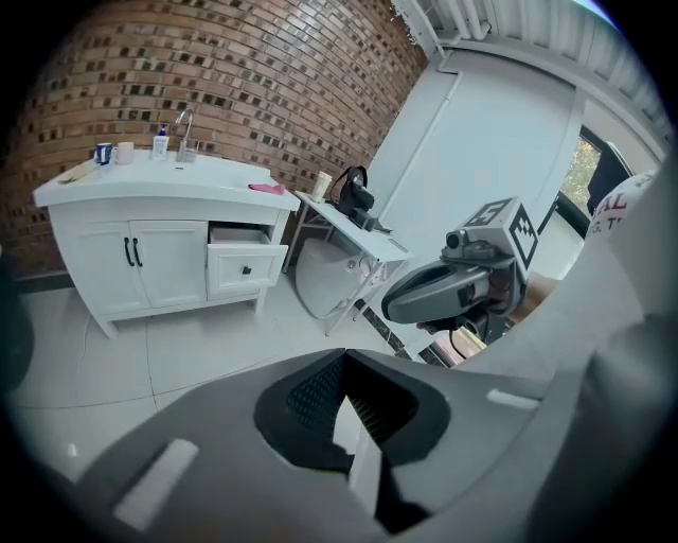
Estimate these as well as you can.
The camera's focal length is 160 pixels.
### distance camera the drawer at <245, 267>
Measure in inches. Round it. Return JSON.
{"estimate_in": 22}

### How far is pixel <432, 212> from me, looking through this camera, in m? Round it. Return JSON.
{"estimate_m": 1.12}

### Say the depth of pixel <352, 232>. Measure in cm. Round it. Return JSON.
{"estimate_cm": 79}

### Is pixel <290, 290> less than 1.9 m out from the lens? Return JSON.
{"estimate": true}

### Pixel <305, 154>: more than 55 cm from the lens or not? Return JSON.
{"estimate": true}

